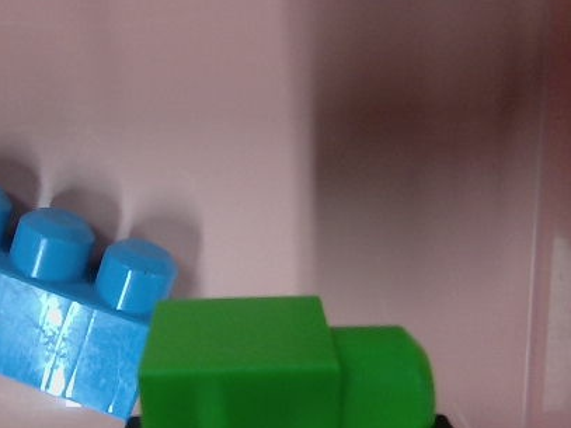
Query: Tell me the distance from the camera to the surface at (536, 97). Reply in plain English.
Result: Around 239 millimeters.
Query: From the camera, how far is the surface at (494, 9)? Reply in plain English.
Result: About 232 millimeters.
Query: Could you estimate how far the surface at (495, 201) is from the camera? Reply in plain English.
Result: The depth is 247 millimeters.
